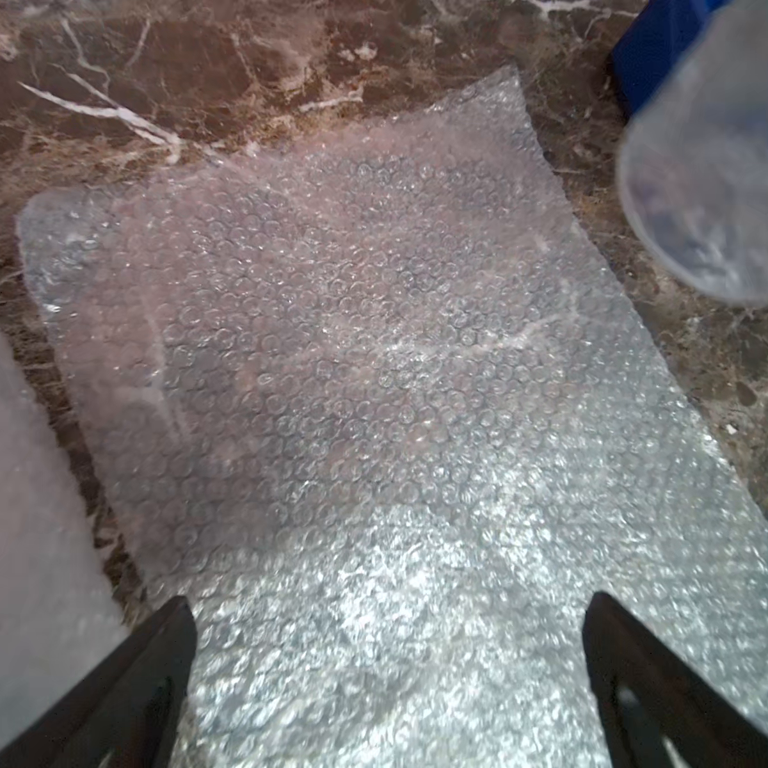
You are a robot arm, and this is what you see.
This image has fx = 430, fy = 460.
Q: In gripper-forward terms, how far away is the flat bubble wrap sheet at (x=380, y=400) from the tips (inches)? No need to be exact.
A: approx. 5 inches
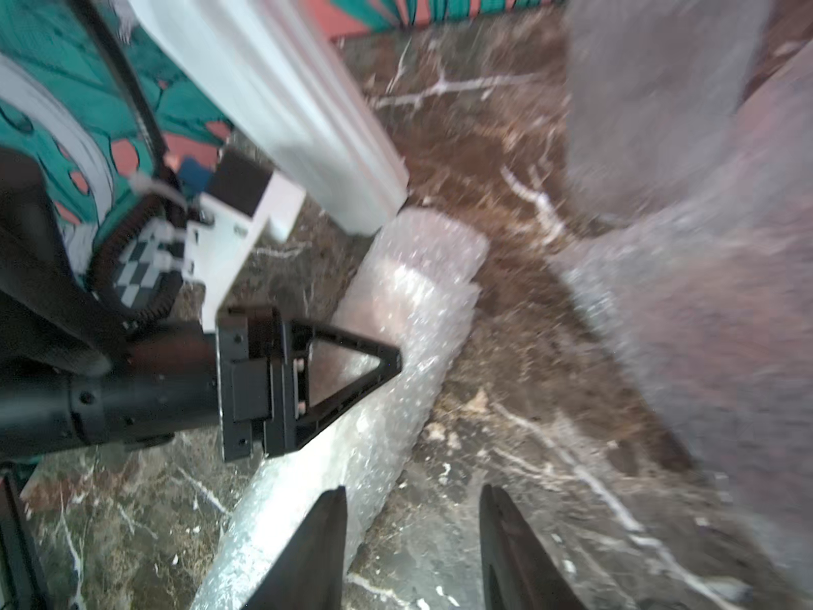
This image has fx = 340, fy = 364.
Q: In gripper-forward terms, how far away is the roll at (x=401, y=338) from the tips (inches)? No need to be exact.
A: approx. 5 inches
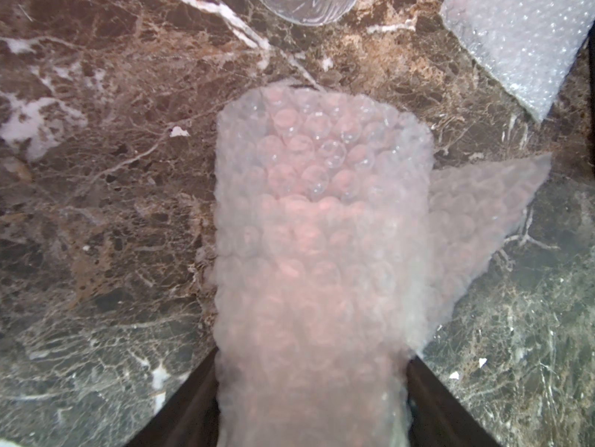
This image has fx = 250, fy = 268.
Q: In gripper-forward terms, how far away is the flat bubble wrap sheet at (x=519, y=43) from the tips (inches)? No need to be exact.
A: approx. 7 inches
